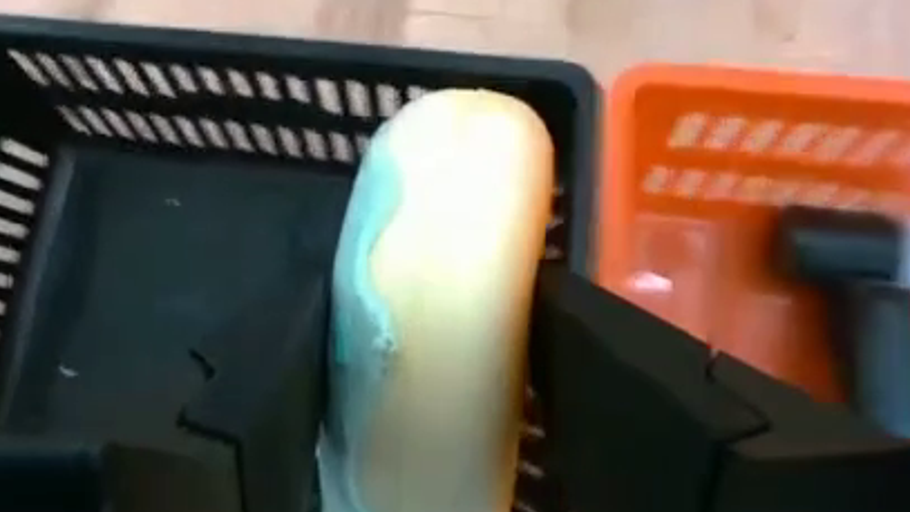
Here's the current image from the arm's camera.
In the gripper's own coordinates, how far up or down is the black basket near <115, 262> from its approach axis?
3.8 cm down.
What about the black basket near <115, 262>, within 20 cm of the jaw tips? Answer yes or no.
Yes.
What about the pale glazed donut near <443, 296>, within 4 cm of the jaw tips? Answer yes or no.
Yes.
